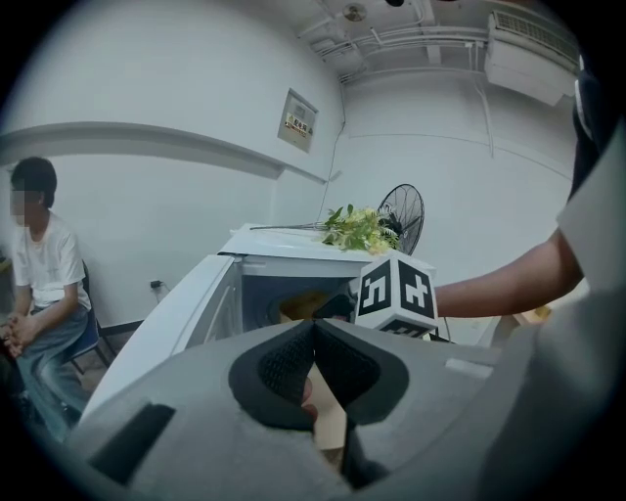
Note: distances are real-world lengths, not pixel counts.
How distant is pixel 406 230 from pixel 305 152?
1282 mm

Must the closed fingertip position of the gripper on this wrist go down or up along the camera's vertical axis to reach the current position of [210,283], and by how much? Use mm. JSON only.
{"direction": "up", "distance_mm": 22}

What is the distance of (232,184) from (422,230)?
6.025 ft

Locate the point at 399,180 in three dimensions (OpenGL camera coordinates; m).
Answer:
(0.926, 0.729, -1.378)

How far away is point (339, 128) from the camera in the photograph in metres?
1.685

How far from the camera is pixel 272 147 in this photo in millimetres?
1114

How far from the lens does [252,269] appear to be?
0.193 meters

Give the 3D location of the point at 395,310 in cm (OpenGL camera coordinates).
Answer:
(6.9, -5.3, -10.9)

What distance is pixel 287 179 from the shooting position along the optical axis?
144.0 cm

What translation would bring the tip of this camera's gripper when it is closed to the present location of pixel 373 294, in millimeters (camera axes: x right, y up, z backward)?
(57, 4, -40)

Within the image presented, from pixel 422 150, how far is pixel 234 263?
1.918m

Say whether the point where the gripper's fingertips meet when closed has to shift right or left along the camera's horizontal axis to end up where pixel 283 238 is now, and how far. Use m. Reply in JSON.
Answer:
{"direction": "left", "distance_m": 0.069}

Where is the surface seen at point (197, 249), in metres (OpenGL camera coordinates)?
(-0.946, -0.007, -1.024)

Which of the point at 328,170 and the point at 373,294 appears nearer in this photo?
the point at 373,294

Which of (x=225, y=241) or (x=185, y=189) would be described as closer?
(x=185, y=189)

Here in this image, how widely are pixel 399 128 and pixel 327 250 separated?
194.3cm

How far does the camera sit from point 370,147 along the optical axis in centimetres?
150.6

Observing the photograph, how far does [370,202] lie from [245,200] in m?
1.319

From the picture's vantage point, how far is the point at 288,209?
5.188 feet

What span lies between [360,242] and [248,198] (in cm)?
124.6

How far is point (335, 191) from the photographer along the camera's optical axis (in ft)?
5.996

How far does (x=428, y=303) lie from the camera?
0.126m

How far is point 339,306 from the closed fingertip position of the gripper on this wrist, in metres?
0.141

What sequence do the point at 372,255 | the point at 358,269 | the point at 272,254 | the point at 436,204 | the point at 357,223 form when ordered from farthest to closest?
the point at 436,204, the point at 357,223, the point at 372,255, the point at 358,269, the point at 272,254

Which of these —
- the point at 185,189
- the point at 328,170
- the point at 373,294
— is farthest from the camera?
the point at 328,170

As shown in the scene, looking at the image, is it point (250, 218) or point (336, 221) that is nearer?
point (336, 221)

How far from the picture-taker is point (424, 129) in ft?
3.632
